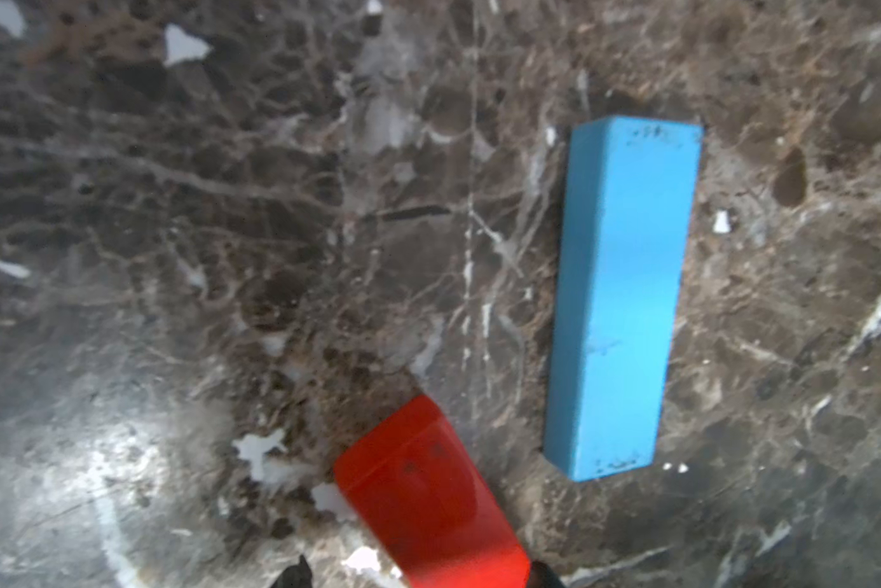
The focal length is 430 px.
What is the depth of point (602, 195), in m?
0.100
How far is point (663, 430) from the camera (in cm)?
14.5
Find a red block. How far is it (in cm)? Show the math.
Position in the image: (409, 479)
Edge pixels: (391, 556), (486, 487)
Span in the image = √((486 - 391)² + (556 - 487)²) = 117 px
True span ≈ 2.8 cm
Depth = focal length × true span / span in the image = 430 × 2.8 / 117 = 10.3 cm
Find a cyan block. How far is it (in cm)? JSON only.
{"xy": [633, 161], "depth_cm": 10.0}
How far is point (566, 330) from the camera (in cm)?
11.5
